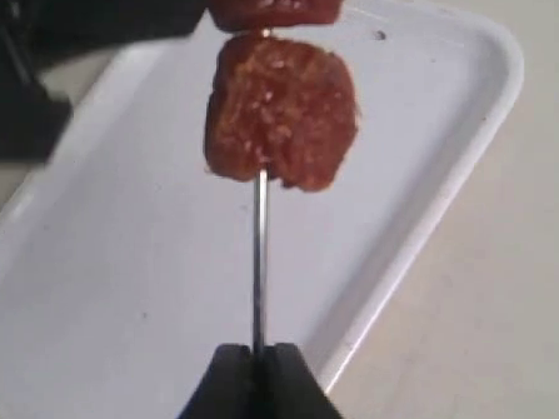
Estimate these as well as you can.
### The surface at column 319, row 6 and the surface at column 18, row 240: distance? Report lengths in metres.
0.262

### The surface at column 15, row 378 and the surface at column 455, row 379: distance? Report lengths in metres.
0.198

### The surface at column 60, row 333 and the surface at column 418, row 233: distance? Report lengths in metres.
0.170

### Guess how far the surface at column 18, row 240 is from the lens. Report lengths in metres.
0.315

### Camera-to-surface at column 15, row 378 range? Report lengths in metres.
0.286

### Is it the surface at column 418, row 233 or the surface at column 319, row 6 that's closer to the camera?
surface at column 319, row 6

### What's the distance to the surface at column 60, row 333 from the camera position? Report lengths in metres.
0.287

